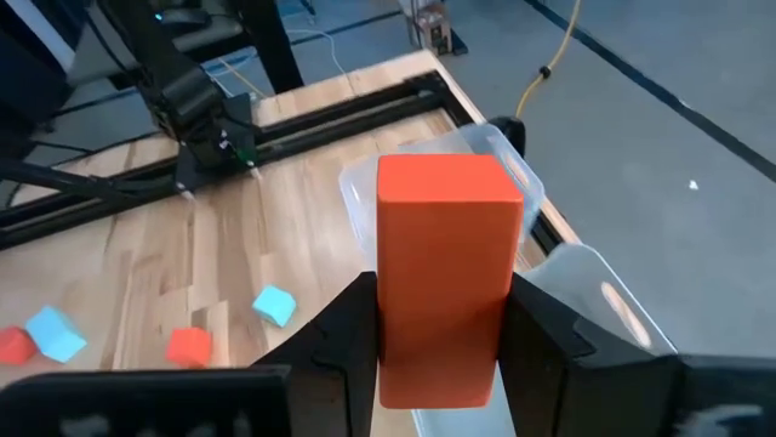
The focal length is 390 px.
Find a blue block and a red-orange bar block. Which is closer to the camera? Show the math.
Blue block: at (55, 334), depth: about 44.6 cm
Red-orange bar block: at (449, 194), depth: about 8.0 cm
Comparison: 8.0 < 44.6
Answer: red-orange bar block
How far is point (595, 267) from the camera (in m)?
0.351
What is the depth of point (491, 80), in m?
2.214
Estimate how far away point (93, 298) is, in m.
0.511
